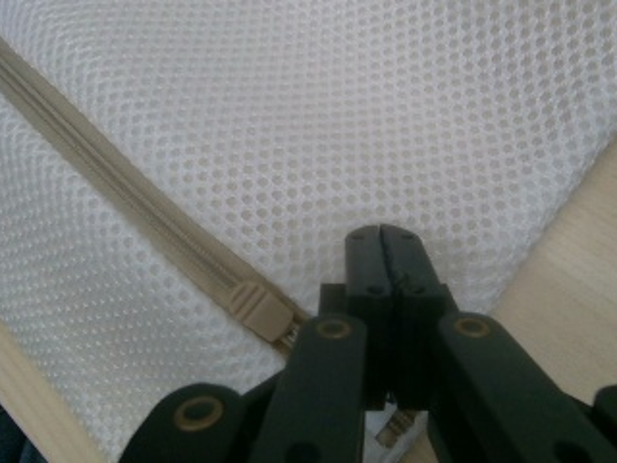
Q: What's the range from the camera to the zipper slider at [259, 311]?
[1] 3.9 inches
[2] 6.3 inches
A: 1
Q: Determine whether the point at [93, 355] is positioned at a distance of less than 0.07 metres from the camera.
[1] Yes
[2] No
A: 2
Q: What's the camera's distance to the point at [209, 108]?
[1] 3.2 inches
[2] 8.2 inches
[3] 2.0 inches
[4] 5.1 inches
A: 4
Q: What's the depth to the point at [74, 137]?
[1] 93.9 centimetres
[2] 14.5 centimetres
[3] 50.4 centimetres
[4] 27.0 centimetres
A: 2
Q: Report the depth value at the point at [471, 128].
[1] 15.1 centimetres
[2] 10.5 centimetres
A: 2
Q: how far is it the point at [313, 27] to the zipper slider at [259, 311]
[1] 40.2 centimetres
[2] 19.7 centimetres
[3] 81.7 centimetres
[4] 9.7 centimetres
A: 4
